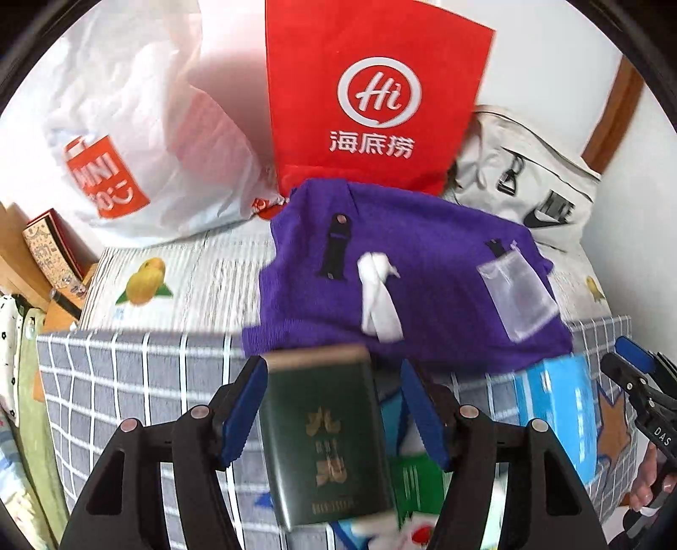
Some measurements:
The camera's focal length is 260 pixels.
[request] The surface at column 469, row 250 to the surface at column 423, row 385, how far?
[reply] approx. 28.1 cm
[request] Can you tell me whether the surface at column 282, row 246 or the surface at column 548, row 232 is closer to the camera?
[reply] the surface at column 282, row 246
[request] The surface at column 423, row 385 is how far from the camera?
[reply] approx. 8.7 cm
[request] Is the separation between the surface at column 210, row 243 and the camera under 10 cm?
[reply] no
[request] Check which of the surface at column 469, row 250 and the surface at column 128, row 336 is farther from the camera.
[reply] the surface at column 469, row 250
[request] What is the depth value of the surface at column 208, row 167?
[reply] approx. 21.1 cm
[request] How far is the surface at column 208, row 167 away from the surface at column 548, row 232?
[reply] approx. 48.9 cm
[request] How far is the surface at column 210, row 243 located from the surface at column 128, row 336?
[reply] approx. 14.7 cm
